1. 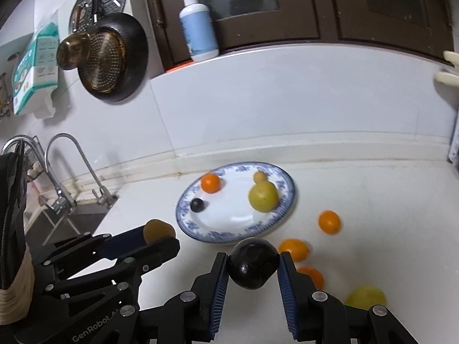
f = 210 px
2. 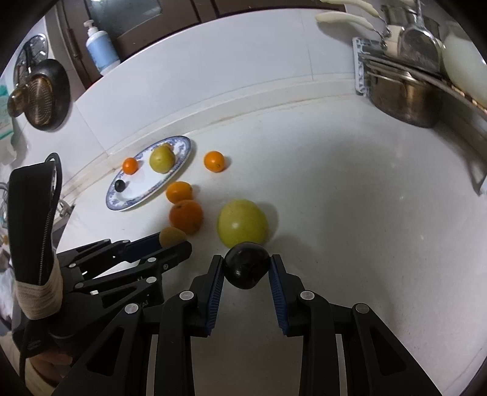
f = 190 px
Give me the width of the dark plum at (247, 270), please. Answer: Maybe 3.1 cm.
